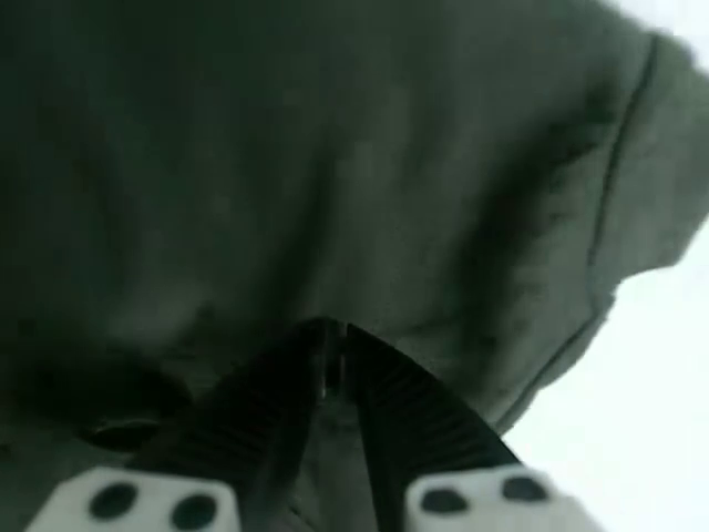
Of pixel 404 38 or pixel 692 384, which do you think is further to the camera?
pixel 692 384

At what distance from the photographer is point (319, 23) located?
11.4 centimetres

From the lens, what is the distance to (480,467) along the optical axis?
0.084m

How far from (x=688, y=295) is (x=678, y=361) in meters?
0.020

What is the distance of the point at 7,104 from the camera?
114 millimetres

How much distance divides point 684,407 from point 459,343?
72 mm

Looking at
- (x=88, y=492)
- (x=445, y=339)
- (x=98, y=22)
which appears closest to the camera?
(x=88, y=492)

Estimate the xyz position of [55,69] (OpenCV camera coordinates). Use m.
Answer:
(-0.070, -0.045, 0.113)

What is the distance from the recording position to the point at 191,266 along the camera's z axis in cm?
13.1

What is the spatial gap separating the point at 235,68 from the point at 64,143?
0.044 metres

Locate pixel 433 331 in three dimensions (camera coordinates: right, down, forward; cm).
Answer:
(1.9, 1.8, 14.0)

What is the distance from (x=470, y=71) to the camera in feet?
0.390

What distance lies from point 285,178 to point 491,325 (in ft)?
0.221

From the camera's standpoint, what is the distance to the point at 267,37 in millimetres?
115

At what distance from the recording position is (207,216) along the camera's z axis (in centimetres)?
12.9

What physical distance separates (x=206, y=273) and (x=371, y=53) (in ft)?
0.227

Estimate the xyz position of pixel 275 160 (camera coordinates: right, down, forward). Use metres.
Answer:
(-0.023, -0.027, 0.125)

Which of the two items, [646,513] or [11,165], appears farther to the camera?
[646,513]

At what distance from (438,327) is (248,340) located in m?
0.053

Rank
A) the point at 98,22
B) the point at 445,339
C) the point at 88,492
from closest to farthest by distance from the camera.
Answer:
the point at 88,492 < the point at 98,22 < the point at 445,339

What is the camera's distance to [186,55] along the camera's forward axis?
0.116 metres

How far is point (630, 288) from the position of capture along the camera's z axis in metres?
0.136

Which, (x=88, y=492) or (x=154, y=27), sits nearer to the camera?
(x=88, y=492)
